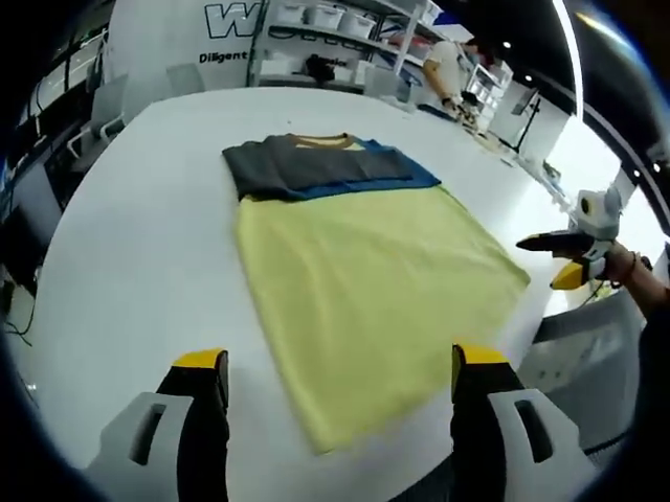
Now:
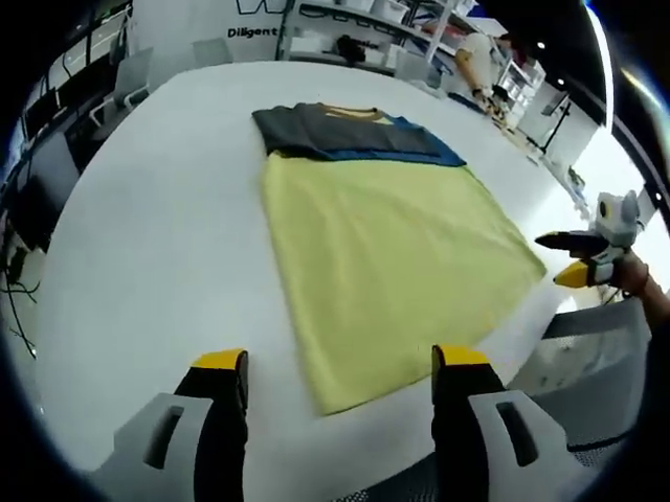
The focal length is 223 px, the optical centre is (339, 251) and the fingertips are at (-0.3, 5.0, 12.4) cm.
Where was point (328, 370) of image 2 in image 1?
[317, 410]
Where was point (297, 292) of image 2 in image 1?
[281, 344]
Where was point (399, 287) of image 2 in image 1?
[382, 325]
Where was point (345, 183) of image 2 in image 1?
[320, 220]
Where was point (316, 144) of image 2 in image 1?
[287, 183]
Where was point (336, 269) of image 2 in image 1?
[318, 318]
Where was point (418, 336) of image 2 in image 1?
[405, 369]
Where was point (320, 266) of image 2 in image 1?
[301, 315]
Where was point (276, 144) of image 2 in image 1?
[247, 188]
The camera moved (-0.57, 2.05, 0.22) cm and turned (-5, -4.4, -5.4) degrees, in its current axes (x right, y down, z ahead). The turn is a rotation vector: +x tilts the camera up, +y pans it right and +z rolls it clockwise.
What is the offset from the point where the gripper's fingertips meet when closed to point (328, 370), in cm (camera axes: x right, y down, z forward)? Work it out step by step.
Match in image 1: (317, 410)
Lens distortion: too large to triangulate
Estimated depth ≈ 12.6 cm
Right of the camera ≈ -0.7 cm
Down from the camera ≈ 7.5 cm
From the fingertips = (right, down, depth) − fingertips = (-0.7, 7.5, 12.6) − (-0.3, 5.0, 12.4) = (-0.4, 2.5, 0.2) cm
Between the fingers? no
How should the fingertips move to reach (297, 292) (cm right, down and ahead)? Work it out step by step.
Match in image 1: (281, 344)
Lens distortion: too large to triangulate
Estimated depth ≈ 15.1 cm
Right of the camera = (x − centre x) × depth ÷ focal length = (297 − 339) × 15.1 ÷ 223 = -2.8 cm
Down from the camera = (y − centre y) × depth ÷ focal length = (292 − 251) × 15.1 ÷ 223 = 2.8 cm
From the fingertips = (right, down, depth) − fingertips = (-2.8, 2.8, 15.1) − (-0.3, 5.0, 12.4) = (-2.5, -2.2, 2.7) cm
Between the fingers? no
